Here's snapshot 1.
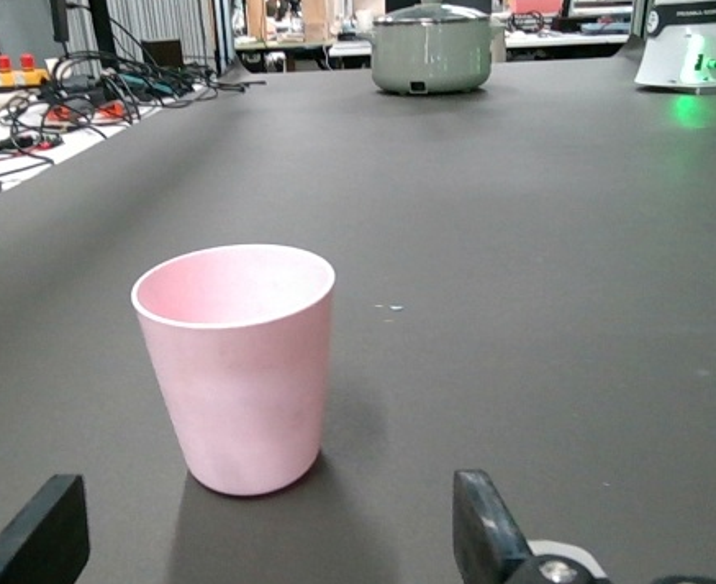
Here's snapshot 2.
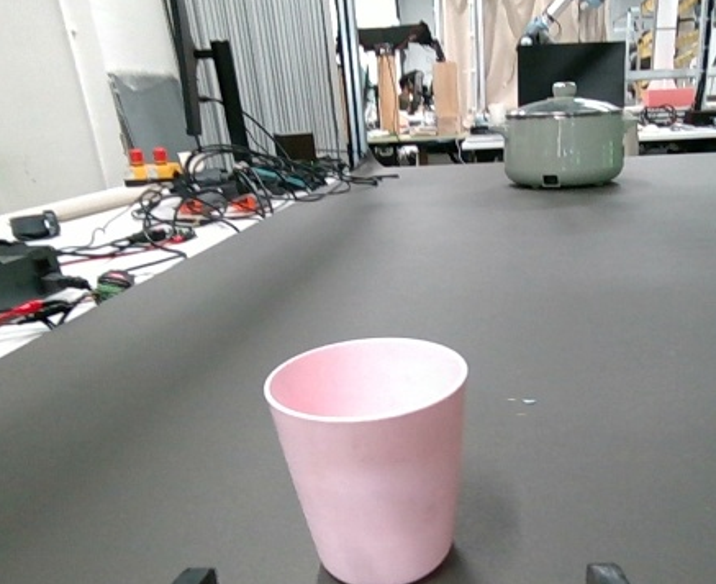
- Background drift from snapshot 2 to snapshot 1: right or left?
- Left.
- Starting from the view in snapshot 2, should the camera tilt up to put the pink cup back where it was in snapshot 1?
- No.
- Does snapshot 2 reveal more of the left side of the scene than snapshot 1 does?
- Yes.
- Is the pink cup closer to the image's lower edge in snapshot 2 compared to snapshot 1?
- Yes.
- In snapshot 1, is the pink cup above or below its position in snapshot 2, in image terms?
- Above.
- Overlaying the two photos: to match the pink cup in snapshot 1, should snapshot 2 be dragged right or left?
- Left.
